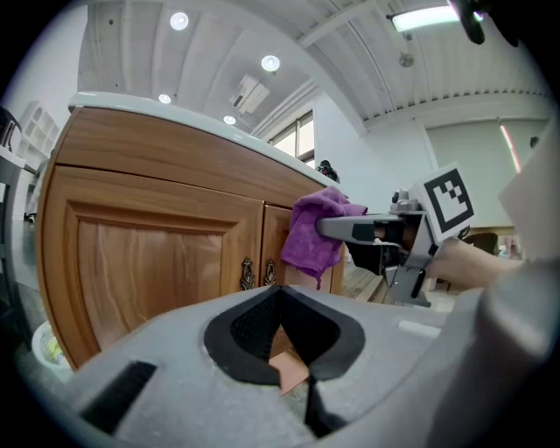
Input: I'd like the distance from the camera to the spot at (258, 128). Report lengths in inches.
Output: 187.5 inches
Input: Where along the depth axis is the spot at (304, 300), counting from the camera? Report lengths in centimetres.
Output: 8.0 centimetres
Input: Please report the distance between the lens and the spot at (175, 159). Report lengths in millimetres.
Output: 114 millimetres
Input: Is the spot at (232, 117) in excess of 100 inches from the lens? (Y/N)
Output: Y
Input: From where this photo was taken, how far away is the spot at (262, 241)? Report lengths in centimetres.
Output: 18.6 centimetres
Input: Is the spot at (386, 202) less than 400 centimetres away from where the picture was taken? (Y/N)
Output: Y
